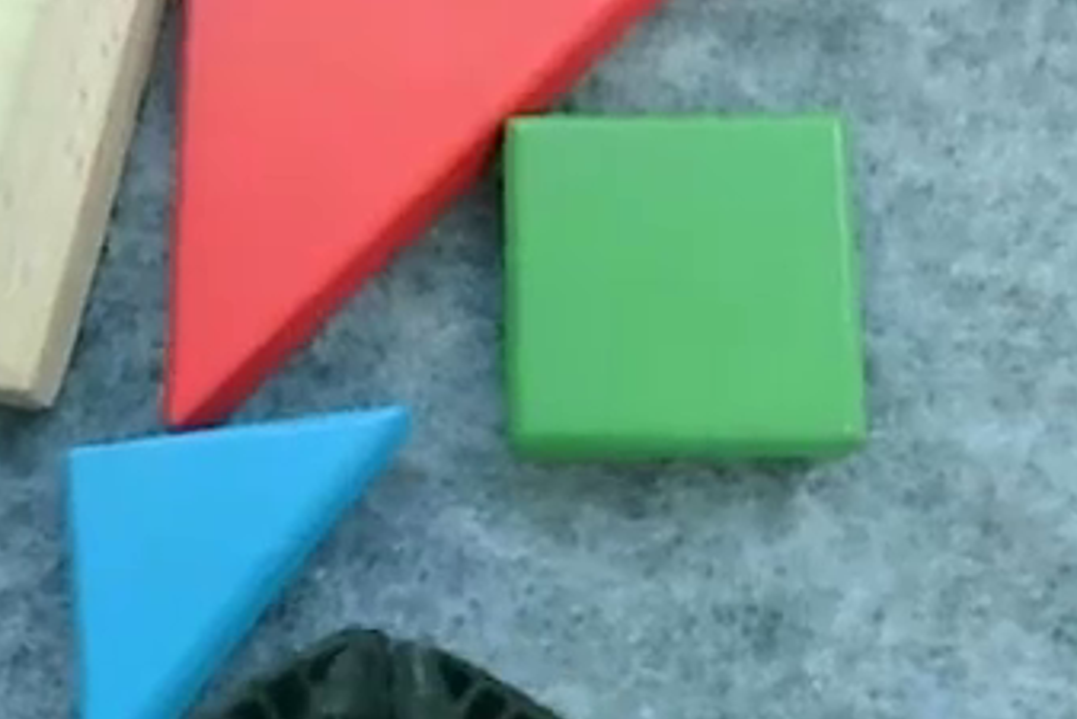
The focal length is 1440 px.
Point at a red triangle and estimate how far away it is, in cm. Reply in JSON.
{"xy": [359, 52], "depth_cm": 15.2}
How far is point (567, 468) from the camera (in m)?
0.15
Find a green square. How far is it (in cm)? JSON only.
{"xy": [682, 282], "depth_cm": 14.3}
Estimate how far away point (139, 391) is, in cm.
15.4
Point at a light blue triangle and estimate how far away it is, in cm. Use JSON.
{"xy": [199, 544], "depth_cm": 13.9}
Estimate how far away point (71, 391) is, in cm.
15.4
